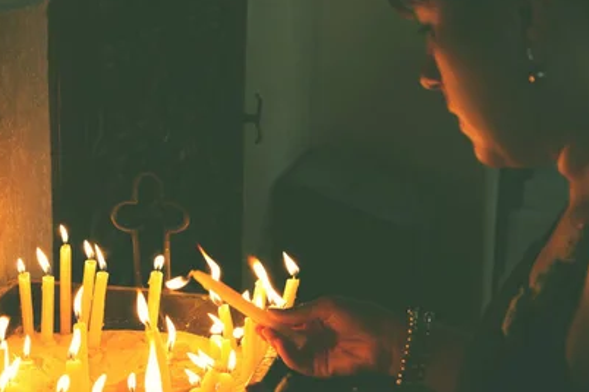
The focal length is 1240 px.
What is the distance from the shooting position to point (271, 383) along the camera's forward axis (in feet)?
8.89

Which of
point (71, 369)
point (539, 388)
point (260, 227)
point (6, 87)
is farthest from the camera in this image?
point (260, 227)

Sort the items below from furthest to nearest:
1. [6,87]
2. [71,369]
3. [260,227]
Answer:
[260,227]
[6,87]
[71,369]

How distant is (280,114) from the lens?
6.49 m

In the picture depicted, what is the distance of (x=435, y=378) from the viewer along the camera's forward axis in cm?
260

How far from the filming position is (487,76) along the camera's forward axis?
5.95ft

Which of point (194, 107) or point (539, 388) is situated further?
point (194, 107)

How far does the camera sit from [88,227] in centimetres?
419

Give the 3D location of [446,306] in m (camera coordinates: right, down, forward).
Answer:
(0.85, 0.62, 6.96)

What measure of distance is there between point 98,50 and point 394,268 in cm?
289

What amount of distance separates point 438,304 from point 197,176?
2.79 metres

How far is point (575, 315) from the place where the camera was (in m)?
1.68

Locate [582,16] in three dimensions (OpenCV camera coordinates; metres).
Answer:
(0.39, -0.24, 1.70)

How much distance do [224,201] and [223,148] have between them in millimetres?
202

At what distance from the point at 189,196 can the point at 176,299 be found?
4.71 feet

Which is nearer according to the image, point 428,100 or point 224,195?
point 224,195

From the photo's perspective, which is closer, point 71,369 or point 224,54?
point 71,369

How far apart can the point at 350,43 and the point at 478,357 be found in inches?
205

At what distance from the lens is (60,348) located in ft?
9.84

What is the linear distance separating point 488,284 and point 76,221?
3434 millimetres

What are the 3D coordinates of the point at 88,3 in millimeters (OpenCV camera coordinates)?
(-654, -612, 3926)

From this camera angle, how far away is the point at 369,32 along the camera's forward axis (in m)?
6.97

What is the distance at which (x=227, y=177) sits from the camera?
4.61 meters
